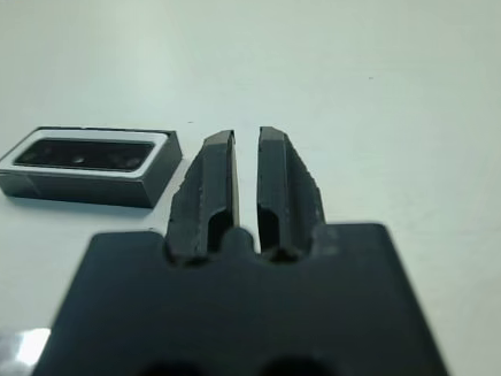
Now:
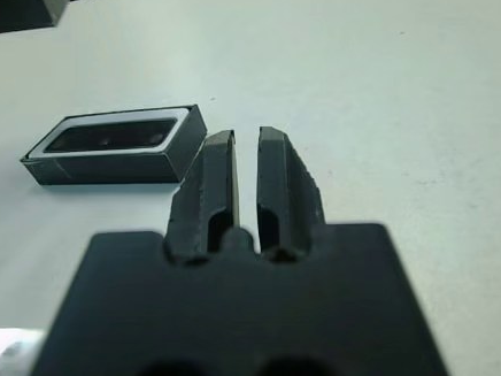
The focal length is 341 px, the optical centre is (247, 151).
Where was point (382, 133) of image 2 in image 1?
[347, 178]
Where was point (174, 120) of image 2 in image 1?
[151, 144]
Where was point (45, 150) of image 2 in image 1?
[14, 161]
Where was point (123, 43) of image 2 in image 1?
[100, 46]
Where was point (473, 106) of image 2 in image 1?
[428, 161]
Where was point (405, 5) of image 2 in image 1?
[375, 50]
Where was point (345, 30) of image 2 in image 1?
[320, 67]
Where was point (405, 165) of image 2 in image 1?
[365, 211]
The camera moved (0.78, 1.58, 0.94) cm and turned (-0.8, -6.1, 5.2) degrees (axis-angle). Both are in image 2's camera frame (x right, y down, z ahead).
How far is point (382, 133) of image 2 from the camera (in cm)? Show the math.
Match in image 1: (347, 178)
Lens distortion: small
Without the rotation = (347, 178) rotated by (0.8, 6.1, -5.2) degrees = (390, 163)
Disparity in y = 163 − 133 = 30 px
Pixels from centre = 163 − 151 = 12 px
Depth = (focal length × move down − pixels from centre × move ahead) / disparity = (341 × 1.58 − 12 × 0.94) / 30 = (538.78 − 11.28) / 30 = 527.5 / 30 = 17.6 cm
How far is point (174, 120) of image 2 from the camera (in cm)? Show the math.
Match in image 1: (151, 144)
Lens distortion: small
Without the rotation = (151, 144) rotated by (0.8, 6.1, -5.2) degrees = (189, 146)
Disparity in y = 146 − 120 = 26 px
Pixels from centre = 146 − 151 = -5 px
Depth = (focal length × move down − pixels from centre × move ahead) / disparity = (341 × 1.58 − (-5) × 0.94) / 26 = (538.78 − (-4.7)) / 26 = 543.48 / 26 = 20.9 cm
